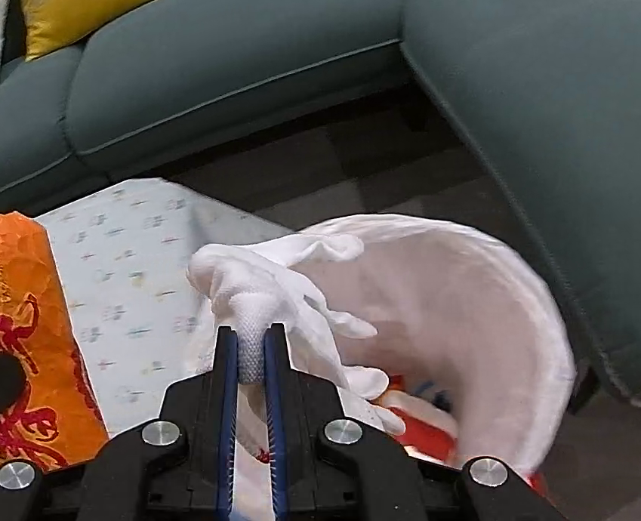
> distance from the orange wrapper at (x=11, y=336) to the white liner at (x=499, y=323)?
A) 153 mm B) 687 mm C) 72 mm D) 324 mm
D
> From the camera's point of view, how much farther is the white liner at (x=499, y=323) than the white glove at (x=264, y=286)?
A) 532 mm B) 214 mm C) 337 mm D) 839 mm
B
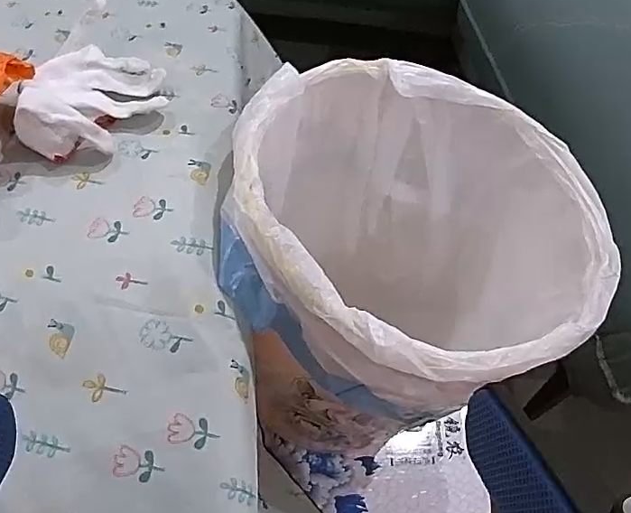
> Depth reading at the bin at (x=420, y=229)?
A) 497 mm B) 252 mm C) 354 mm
A
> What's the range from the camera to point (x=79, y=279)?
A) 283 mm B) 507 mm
A
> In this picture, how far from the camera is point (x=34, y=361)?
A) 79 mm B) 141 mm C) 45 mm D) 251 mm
D
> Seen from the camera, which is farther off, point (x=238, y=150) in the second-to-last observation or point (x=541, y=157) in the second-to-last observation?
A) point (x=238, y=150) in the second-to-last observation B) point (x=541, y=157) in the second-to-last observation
A
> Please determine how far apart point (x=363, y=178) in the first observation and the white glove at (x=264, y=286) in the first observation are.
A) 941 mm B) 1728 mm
A
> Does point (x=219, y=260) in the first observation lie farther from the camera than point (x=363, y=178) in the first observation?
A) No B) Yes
A
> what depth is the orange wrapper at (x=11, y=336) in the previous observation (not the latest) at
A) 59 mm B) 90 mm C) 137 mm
C
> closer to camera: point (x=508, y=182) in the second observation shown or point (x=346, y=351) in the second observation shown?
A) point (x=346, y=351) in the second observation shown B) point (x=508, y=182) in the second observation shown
A
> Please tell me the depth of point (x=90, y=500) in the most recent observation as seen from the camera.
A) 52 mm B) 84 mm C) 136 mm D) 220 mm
D
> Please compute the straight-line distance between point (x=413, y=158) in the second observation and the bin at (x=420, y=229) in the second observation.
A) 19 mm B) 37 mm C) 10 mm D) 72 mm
D
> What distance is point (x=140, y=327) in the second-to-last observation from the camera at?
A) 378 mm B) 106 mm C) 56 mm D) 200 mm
A
